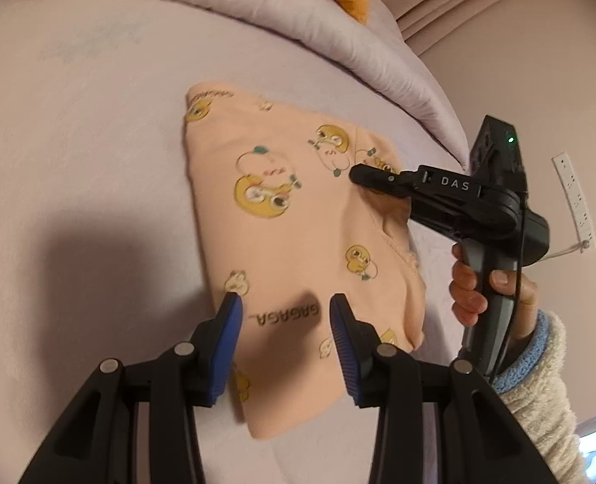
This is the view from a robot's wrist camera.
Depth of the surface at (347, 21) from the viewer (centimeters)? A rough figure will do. 29 centimeters
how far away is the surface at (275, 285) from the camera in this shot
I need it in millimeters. 137 millimeters
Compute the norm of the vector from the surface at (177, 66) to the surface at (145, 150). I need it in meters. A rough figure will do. 0.10 meters
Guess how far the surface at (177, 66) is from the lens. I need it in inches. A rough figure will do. 7 inches
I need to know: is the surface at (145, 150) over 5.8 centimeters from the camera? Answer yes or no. Yes
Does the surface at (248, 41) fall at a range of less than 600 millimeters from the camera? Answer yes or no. Yes
